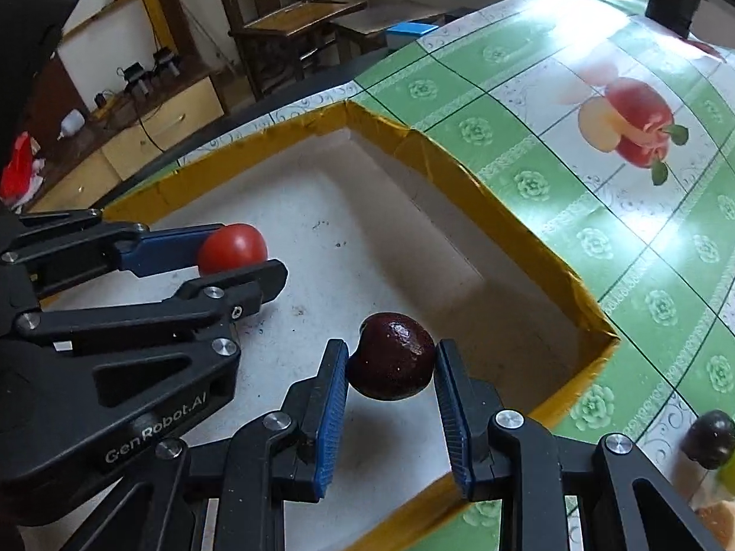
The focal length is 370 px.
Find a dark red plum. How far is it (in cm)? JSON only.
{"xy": [394, 364], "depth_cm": 10.9}
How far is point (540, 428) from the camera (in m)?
0.072
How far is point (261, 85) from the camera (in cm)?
151.2
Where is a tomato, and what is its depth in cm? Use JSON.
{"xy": [232, 248], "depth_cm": 14.4}
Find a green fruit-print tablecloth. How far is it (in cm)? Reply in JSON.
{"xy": [648, 206], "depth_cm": 18.0}
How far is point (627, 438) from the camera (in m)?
0.064
